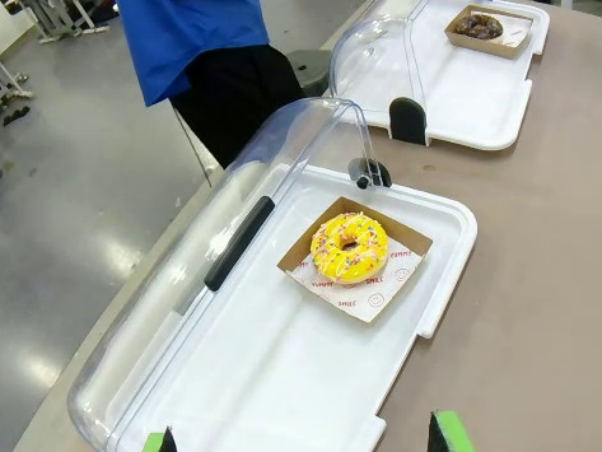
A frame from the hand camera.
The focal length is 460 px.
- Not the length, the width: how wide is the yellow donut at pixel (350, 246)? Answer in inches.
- roughly 3.6 in
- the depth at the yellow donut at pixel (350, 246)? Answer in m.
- roughly 0.549 m
